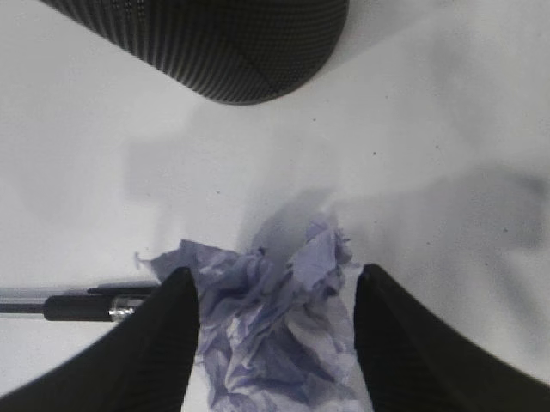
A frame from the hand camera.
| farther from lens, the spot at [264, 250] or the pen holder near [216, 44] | The spot at [264, 250]. |
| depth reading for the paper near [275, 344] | 13.8 centimeters. |
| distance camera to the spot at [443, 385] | 6.5 centimeters. |
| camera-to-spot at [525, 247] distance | 14.2 centimeters. |
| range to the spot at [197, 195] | 17.1 centimeters. |
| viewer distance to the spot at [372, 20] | 15.5 centimeters. |
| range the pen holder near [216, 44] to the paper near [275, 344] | 9.4 centimeters. |
